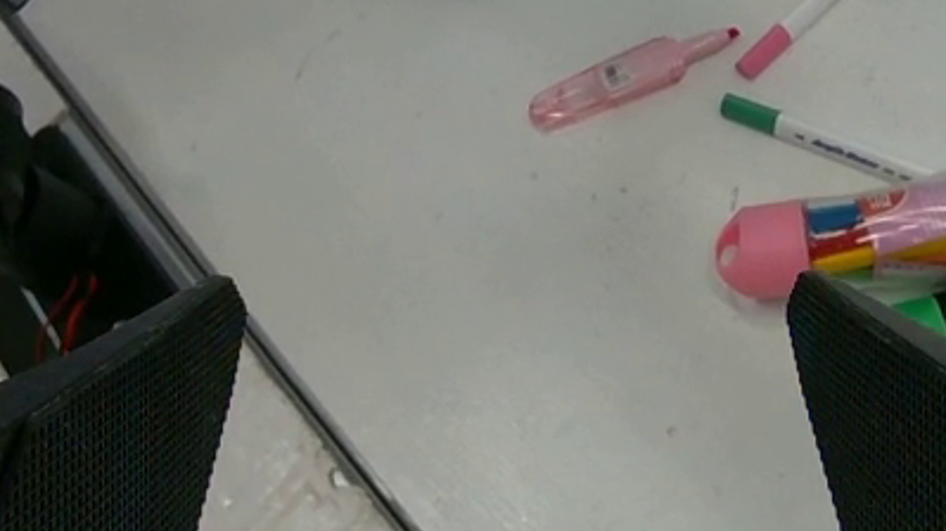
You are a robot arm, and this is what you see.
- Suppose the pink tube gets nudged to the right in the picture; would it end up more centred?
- No
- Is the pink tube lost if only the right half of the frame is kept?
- No
